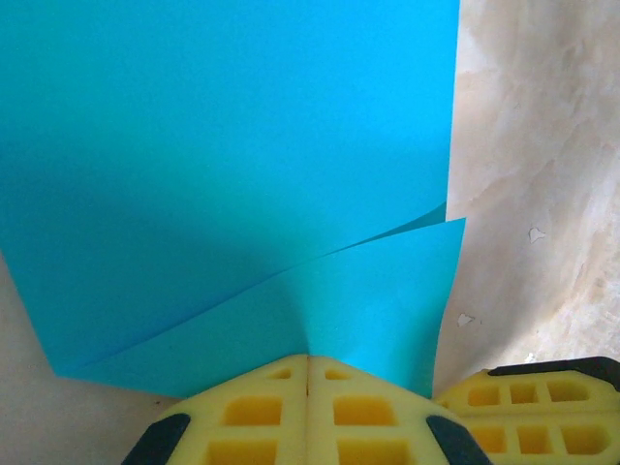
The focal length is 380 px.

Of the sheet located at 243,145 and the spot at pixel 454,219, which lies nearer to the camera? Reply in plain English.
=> That's the sheet located at 243,145.
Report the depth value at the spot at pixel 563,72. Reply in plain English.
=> It's 0.137 metres away.
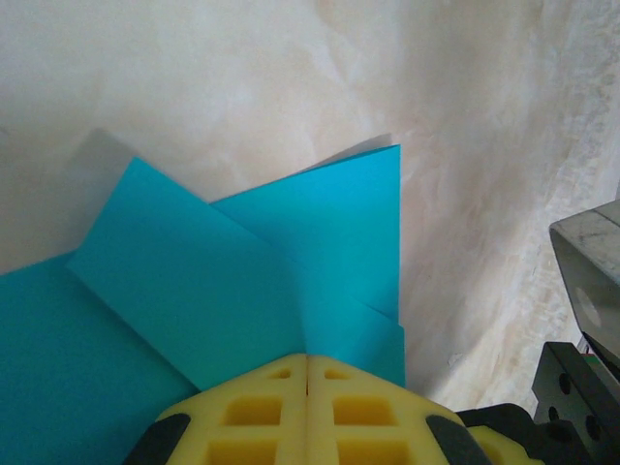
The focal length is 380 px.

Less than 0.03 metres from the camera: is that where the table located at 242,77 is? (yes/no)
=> No
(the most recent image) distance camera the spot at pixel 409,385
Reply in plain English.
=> About 0.144 metres from the camera.
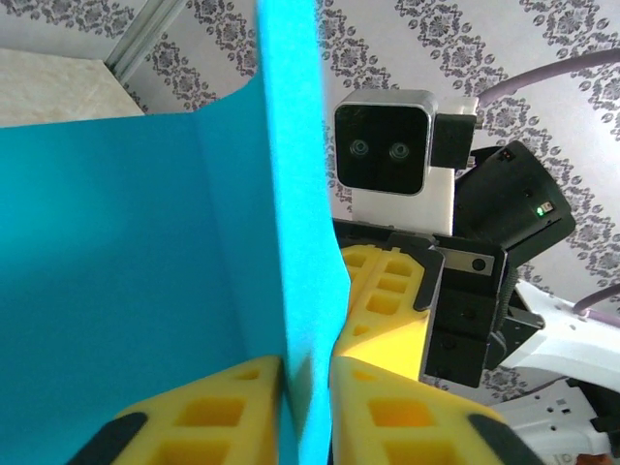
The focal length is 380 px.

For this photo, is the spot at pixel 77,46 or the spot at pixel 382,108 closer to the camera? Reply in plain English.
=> Going with the spot at pixel 382,108.
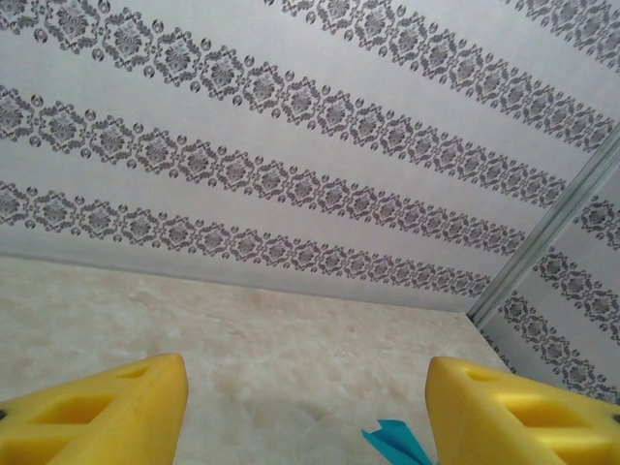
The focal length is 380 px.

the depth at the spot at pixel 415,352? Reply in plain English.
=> I'd say 0.734 metres.
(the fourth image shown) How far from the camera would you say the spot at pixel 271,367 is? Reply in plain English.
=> It's about 0.571 metres away.
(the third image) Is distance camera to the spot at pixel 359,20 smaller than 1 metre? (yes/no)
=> Yes
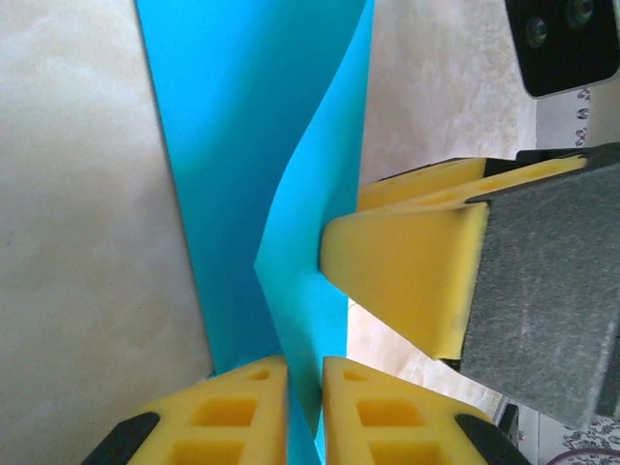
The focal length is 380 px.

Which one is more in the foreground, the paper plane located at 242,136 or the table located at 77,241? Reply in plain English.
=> The table is closer.
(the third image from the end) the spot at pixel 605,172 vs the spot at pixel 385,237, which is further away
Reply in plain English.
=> The more distant is the spot at pixel 605,172.
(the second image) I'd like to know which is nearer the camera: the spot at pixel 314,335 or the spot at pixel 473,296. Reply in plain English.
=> The spot at pixel 314,335, by the look of it.
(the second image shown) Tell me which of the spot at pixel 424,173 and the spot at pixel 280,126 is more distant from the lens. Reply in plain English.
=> The spot at pixel 424,173 lies farther out.
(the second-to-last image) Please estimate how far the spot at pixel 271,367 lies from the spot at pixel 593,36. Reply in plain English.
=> I get 0.752 metres.
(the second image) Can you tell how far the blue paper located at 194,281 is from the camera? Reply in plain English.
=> Roughly 0.066 metres.
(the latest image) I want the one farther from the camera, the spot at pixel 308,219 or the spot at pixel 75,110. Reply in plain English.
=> The spot at pixel 308,219 is more distant.
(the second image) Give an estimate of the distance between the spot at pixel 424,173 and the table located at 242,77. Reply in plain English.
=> Estimated: 0.072 metres.
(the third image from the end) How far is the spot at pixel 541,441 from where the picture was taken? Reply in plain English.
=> The camera is 0.389 metres from the spot at pixel 541,441.
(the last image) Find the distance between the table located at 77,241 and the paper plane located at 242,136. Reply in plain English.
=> Roughly 0.046 metres in a straight line.
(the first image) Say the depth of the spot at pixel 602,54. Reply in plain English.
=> 0.152 metres from the camera.
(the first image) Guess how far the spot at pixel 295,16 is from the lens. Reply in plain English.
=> 0.068 metres, roughly.
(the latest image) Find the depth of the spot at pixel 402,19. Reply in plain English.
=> I'd estimate 0.172 metres.
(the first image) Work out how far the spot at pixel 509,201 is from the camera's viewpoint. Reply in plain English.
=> 0.137 metres, roughly.
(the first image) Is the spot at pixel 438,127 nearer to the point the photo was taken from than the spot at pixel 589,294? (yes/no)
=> Yes
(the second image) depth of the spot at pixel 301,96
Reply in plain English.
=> Looks like 0.077 metres.
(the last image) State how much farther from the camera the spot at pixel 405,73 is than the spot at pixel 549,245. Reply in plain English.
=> It's 0.103 metres farther away.
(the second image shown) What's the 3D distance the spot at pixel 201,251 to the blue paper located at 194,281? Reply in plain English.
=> About 0.005 metres apart.
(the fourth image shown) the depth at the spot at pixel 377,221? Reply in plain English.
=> Roughly 0.734 metres from the viewpoint.
